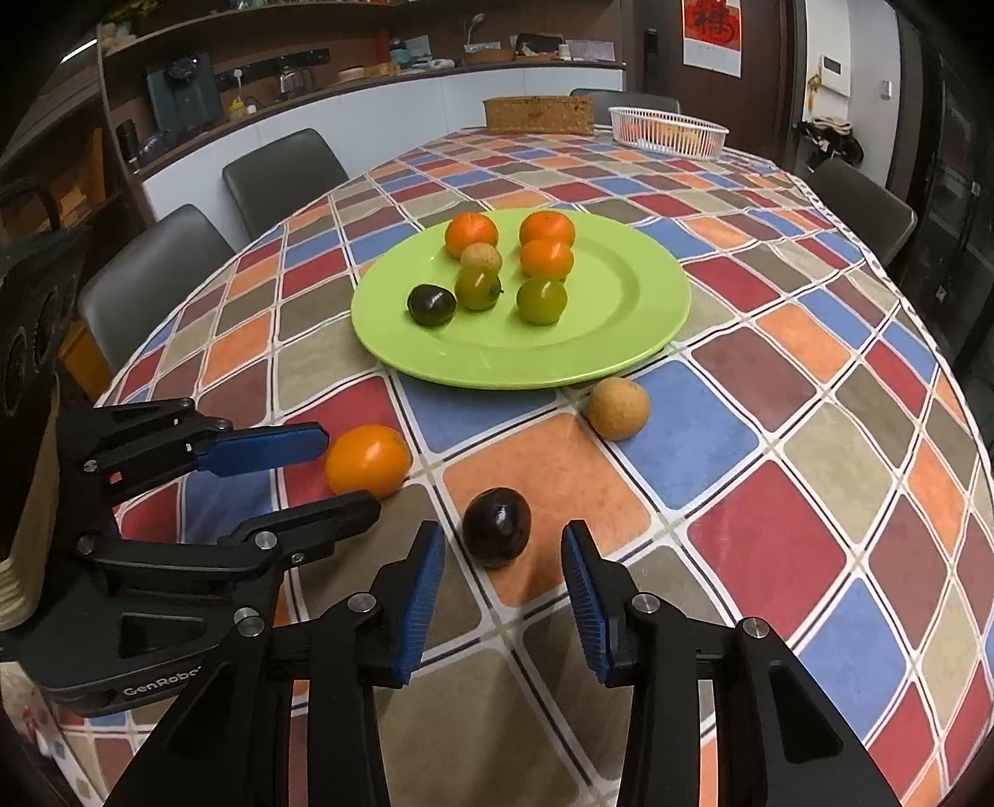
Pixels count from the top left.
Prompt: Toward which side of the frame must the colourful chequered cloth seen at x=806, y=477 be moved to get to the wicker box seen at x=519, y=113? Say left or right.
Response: left

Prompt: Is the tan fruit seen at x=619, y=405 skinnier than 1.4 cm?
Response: no

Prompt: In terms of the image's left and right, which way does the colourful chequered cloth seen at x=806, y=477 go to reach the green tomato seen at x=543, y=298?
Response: left

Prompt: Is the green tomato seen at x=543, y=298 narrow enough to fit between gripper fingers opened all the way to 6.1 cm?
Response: yes

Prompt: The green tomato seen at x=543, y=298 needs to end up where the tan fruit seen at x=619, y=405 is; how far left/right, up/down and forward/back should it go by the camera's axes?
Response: right: 2.5 cm, down: 5.9 cm and back: 4.4 cm

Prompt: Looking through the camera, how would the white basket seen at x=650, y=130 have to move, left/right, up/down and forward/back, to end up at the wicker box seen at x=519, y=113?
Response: left: 24.7 cm, up: 12.9 cm and forward: 11.1 cm

